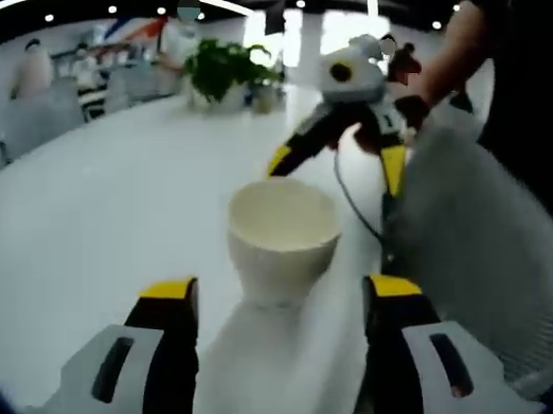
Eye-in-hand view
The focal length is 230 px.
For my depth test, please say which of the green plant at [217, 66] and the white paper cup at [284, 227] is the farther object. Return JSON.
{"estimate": "green plant"}

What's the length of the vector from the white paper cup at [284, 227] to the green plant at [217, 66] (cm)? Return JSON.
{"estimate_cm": 73}

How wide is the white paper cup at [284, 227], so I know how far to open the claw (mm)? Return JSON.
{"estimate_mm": 62}

